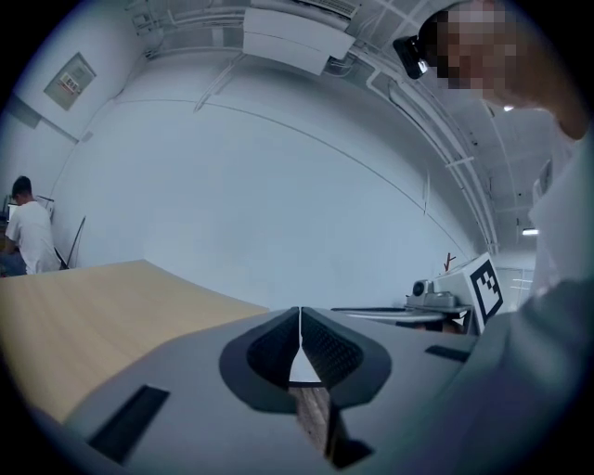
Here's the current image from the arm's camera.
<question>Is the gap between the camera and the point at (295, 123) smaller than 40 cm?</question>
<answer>no</answer>
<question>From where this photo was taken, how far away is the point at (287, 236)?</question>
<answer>91.6 cm</answer>
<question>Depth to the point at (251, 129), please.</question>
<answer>85.5 cm</answer>
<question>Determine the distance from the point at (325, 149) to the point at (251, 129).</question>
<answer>58.5 cm</answer>
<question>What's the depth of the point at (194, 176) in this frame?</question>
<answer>77.4 cm</answer>
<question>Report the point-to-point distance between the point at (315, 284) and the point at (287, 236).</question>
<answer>39.3 cm</answer>
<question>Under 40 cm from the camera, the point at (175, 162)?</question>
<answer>no</answer>
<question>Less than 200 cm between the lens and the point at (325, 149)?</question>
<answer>yes</answer>
